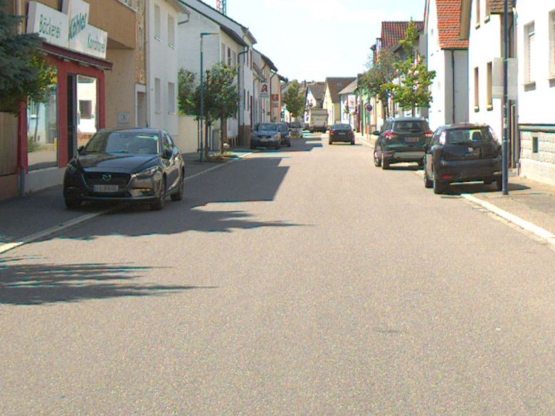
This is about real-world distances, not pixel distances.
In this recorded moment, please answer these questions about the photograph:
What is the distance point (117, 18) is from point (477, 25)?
1283 centimetres

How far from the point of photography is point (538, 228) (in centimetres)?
1643

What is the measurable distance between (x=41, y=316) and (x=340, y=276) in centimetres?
324

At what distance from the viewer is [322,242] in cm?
1461

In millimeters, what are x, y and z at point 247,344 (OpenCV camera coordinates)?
(-198, 894, 8051)

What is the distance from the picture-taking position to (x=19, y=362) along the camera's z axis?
761 cm

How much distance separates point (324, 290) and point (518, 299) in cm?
173

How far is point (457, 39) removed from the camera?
173ft

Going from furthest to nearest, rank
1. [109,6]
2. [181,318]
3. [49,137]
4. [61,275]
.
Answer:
[109,6] → [49,137] → [61,275] → [181,318]

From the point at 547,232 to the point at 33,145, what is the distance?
15.2 meters

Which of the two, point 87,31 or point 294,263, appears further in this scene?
point 87,31

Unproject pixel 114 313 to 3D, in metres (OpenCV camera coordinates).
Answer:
(-1.31, 0.81, 9.50)

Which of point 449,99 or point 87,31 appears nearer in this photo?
point 87,31

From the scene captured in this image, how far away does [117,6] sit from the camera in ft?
121

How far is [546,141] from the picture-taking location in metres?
27.3

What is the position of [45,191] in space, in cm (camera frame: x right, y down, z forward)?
(-513, -36, 2601)

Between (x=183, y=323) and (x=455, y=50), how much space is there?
45511mm

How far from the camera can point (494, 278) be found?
11.3m

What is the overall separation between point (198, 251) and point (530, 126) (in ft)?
56.6

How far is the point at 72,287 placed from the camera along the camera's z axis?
1108 cm

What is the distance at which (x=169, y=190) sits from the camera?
2227 centimetres

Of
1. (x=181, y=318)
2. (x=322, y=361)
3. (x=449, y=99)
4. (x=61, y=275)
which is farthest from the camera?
(x=449, y=99)

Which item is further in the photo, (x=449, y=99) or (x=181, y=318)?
(x=449, y=99)
